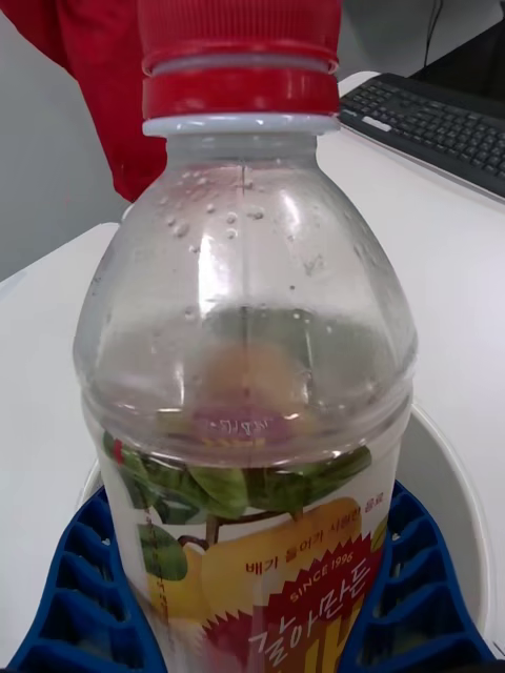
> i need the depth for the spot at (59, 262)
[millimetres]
~678 millimetres
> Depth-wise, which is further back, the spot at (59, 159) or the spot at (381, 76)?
The spot at (59, 159)
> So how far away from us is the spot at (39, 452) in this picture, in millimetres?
~500 millimetres
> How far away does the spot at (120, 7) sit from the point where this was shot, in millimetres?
~583 millimetres
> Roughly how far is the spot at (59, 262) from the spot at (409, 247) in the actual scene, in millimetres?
~546 millimetres
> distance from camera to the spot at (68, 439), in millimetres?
~503 millimetres
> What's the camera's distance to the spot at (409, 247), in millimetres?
~578 millimetres
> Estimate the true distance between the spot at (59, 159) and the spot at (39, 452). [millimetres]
~1207 millimetres
